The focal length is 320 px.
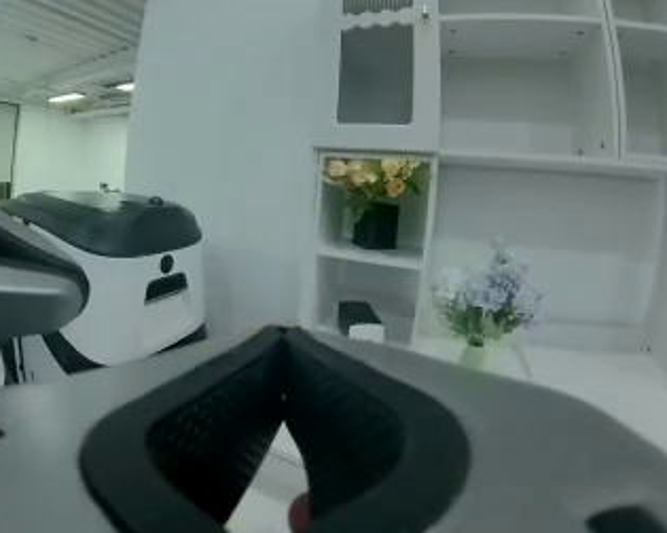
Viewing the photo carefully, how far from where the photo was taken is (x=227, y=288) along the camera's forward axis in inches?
48.53

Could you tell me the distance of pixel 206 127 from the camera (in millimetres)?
1115

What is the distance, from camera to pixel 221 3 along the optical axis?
96.1 centimetres

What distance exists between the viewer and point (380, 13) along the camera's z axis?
602 millimetres

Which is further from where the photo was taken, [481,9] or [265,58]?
[265,58]

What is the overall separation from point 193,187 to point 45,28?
10.010 ft

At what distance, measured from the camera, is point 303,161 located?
1011mm

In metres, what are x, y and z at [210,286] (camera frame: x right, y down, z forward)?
(-0.492, 0.096, 1.263)

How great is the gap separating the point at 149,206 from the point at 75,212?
19.7 cm

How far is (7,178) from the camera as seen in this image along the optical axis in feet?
13.876

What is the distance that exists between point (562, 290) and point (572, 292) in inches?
1.33

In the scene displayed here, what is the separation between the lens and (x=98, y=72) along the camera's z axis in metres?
2.846

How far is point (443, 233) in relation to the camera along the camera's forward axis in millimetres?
927

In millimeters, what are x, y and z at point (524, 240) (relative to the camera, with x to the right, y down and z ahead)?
(539, -52, 865)

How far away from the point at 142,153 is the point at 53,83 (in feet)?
14.311

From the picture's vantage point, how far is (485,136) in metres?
0.817

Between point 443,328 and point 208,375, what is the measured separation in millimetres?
973

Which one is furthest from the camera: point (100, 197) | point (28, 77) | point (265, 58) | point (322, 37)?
point (28, 77)

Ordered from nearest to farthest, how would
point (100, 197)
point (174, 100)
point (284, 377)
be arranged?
point (284, 377)
point (100, 197)
point (174, 100)

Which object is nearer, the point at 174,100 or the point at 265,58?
the point at 265,58

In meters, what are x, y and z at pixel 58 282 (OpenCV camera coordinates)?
(-0.118, 0.014, 0.113)

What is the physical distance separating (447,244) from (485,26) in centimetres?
59.0

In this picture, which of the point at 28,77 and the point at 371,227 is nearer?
the point at 371,227
